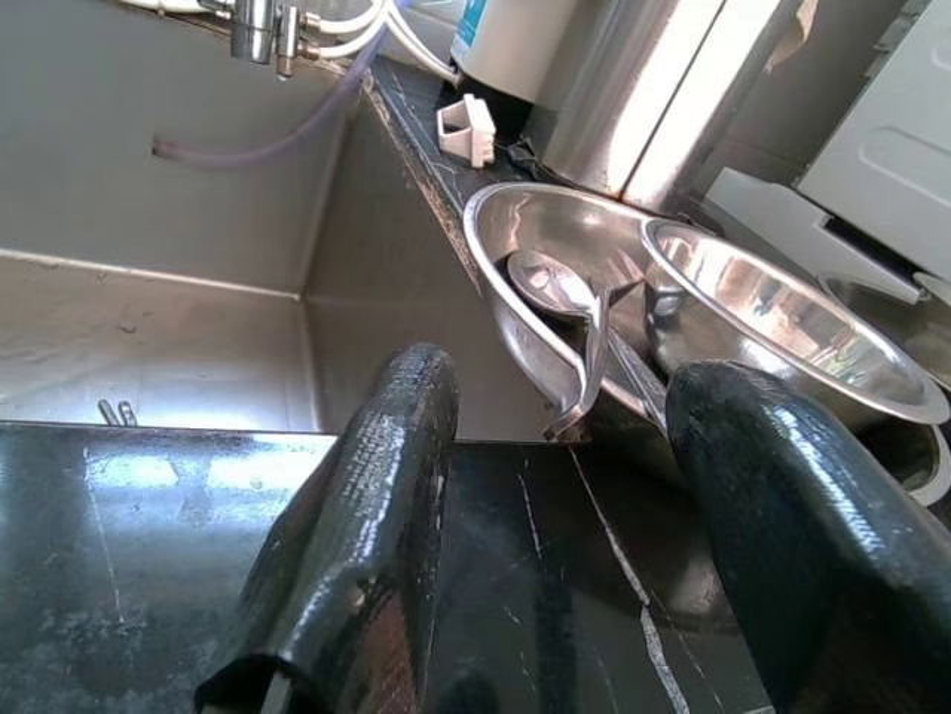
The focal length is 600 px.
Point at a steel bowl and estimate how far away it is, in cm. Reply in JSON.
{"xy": [731, 323], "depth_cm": 18.6}
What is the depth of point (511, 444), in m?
0.171
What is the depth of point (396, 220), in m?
0.364
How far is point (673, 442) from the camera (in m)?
0.097
